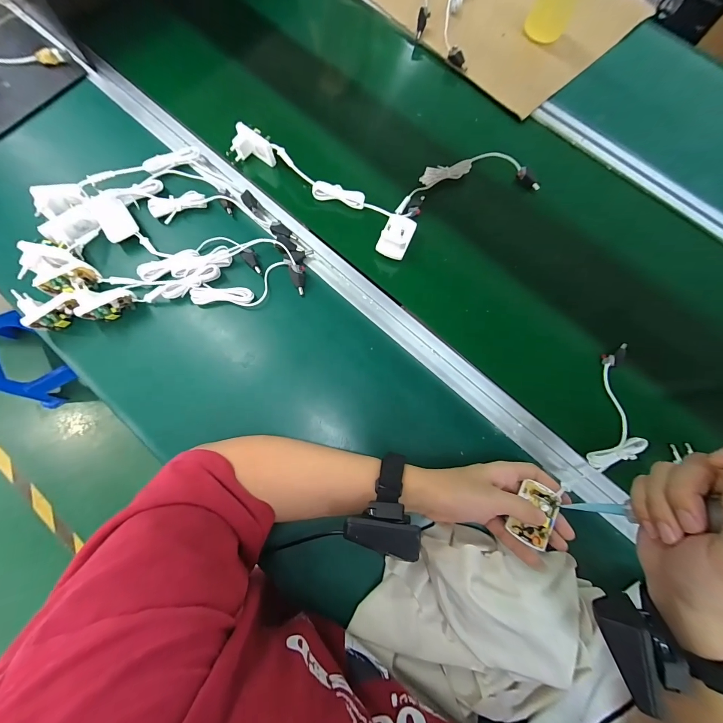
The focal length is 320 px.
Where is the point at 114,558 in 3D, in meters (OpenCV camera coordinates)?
(-0.148, 0.119, 0.191)

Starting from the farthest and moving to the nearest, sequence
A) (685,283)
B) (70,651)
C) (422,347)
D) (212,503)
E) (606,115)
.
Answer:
(606,115) > (685,283) > (422,347) > (212,503) > (70,651)

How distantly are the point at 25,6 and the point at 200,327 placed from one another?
632 mm

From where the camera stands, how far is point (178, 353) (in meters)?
0.428

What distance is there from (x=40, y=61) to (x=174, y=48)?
0.788ft

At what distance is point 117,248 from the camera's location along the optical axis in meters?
0.433

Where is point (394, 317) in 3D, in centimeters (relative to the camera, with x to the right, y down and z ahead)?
(4.5, -5.8, 42.7)

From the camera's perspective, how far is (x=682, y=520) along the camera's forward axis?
20.8 cm

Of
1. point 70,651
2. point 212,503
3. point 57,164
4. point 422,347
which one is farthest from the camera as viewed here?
point 57,164

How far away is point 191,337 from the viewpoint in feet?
1.406

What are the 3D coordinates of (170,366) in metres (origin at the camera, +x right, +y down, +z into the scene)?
(-0.256, 0.006, 0.428)

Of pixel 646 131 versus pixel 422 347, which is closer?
pixel 422 347

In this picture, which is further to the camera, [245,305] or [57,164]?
[57,164]

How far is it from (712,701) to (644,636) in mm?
52

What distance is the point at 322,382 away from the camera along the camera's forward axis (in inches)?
16.71

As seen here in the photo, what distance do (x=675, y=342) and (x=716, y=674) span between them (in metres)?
0.751

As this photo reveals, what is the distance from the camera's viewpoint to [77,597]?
16.5cm

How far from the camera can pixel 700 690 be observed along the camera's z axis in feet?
0.705

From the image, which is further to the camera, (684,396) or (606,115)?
(606,115)

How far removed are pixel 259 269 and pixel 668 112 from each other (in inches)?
40.59

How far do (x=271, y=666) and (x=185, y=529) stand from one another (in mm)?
104

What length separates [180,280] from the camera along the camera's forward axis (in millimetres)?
405

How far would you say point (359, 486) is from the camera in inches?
12.50
